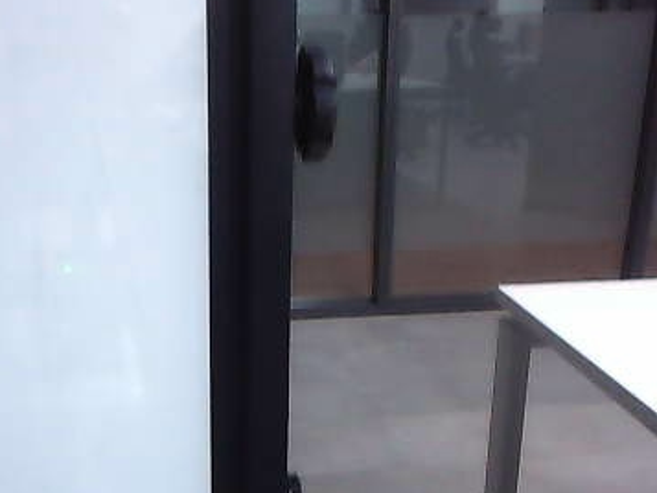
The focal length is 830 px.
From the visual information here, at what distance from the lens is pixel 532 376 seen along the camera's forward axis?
9.236 ft

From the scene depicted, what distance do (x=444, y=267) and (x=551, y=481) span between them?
1.292 m

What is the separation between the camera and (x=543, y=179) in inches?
130.28

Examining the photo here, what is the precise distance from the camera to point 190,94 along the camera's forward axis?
0.371 metres

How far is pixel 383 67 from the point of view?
308.2 centimetres

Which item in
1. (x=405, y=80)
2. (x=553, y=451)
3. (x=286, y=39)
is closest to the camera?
(x=286, y=39)

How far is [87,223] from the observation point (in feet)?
1.220

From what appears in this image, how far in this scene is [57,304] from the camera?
377 millimetres

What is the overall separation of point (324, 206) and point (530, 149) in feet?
2.630

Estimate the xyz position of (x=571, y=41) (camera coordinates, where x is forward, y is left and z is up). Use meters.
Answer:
(3.184, -0.865, 0.729)

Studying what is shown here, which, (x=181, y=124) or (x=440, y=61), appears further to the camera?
(x=440, y=61)

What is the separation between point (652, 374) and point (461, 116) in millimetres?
2303

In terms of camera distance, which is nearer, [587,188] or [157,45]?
[157,45]

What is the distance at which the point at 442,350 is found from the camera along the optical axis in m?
3.022

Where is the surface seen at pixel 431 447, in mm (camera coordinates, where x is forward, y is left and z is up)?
(2312, -286, -559)

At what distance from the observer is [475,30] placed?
10.219 feet

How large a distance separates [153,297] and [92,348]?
38mm

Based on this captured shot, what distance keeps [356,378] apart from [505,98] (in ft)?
3.925

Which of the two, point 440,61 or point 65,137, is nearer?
point 65,137

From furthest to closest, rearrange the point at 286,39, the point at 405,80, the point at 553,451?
the point at 405,80 > the point at 553,451 > the point at 286,39

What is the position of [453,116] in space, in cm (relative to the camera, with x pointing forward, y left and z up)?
(318.1, -45.5, 47.1)

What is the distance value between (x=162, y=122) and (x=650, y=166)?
10.464ft

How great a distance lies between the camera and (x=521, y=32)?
3143mm
